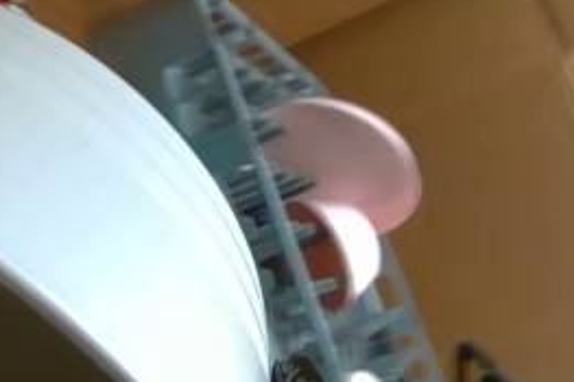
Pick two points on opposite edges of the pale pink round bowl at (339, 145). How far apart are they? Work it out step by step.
True span ≈ 15.8 cm
Edges: (274, 123), (419, 193)
Apparent span = √((419 − 274)² + (193 − 123)²) = 161 px
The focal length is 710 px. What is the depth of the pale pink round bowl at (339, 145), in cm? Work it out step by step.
Depth = focal length × true span ÷ apparent span = 710 × 15.8 ÷ 161 = 69.7 cm
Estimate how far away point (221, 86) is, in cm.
55.0
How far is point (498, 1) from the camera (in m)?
1.129
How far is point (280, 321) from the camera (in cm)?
51.5
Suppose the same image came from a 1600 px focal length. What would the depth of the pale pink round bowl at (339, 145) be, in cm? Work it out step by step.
Depth = focal length × true span ÷ apparent span = 1600 × 15.8 ÷ 161 = 157.0 cm
